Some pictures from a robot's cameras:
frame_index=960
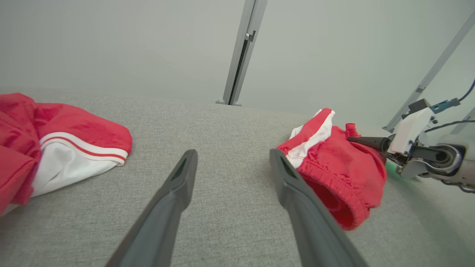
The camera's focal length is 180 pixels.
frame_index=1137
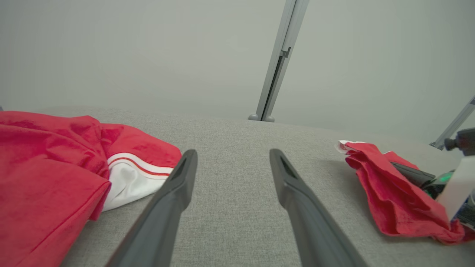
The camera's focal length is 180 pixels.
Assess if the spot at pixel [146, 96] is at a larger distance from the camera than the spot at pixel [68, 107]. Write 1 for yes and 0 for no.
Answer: 1
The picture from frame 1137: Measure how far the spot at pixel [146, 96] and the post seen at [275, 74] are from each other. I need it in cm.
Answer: 46.4
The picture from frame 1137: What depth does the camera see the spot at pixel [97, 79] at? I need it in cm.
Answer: 57.6
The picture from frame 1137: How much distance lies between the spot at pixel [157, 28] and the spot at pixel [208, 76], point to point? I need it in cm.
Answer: 20.4
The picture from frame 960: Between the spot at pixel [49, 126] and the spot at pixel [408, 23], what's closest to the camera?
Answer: spot at pixel [49, 126]
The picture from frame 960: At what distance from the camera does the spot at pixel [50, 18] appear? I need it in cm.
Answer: 43.9
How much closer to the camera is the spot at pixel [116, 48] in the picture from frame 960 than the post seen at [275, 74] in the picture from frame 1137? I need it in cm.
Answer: 13.7
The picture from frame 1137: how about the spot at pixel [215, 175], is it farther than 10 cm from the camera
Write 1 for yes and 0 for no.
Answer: 1
